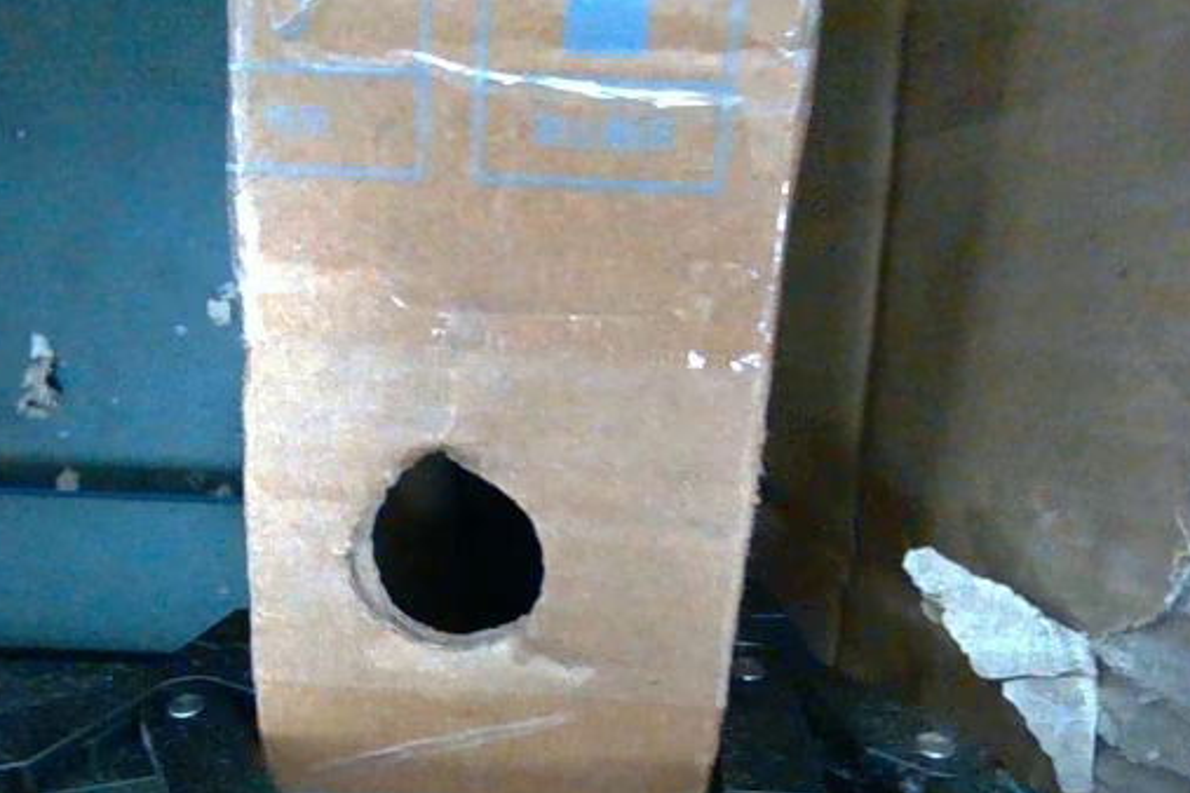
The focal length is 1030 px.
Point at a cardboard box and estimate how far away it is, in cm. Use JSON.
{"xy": [522, 113], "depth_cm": 8.7}
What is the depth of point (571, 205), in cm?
8.9
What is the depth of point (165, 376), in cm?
22.3
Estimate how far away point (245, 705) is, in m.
0.11
